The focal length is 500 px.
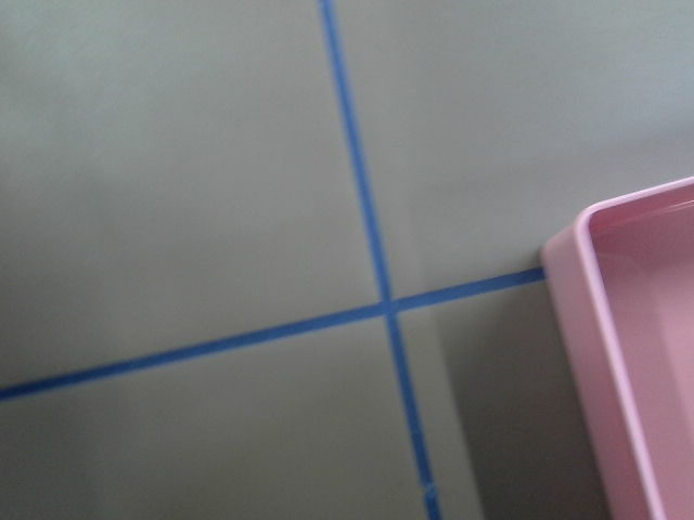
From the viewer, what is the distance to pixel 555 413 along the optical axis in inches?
14.56

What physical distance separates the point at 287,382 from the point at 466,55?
0.290 m

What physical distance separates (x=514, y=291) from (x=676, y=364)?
0.123 meters

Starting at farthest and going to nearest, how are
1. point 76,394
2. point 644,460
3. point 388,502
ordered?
point 76,394 > point 388,502 > point 644,460

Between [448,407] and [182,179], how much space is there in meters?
0.274

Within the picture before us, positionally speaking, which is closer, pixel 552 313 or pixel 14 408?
pixel 552 313

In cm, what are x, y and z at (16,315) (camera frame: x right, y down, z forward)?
(-26.9, 4.3, 40.9)

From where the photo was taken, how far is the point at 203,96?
409 millimetres

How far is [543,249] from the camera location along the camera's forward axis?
0.369 m

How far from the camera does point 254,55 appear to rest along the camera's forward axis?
1.338 feet

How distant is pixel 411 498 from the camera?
0.374 meters

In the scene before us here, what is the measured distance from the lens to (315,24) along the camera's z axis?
0.406 m

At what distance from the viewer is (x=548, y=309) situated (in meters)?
0.376

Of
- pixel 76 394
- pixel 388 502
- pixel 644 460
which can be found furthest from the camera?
pixel 76 394

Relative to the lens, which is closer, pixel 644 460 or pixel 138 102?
pixel 644 460

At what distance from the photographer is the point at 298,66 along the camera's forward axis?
40.4 centimetres

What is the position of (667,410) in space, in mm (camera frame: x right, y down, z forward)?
(228, 105, 358)

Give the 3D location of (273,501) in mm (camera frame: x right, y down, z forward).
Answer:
(-56, 181, 382)

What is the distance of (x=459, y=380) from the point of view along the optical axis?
14.85 inches

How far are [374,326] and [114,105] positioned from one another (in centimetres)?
27.9

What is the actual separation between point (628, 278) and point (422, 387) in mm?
170

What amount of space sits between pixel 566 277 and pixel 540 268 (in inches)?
2.08

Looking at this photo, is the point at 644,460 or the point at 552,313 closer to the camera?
the point at 644,460
